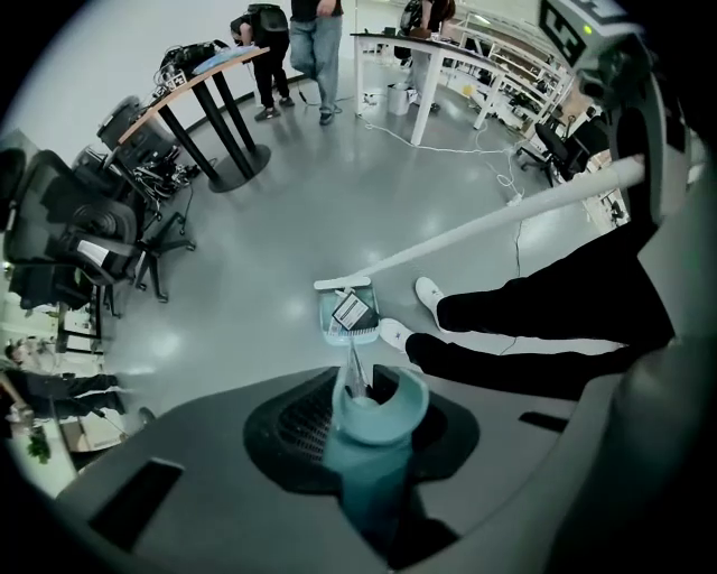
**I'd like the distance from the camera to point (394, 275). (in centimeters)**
82 centimeters.

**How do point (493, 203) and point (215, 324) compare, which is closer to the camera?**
Point (215, 324).

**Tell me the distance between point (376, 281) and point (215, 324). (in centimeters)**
88 centimeters.

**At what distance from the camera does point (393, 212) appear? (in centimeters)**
90 centimeters.

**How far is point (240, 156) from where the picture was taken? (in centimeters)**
82 centimeters.

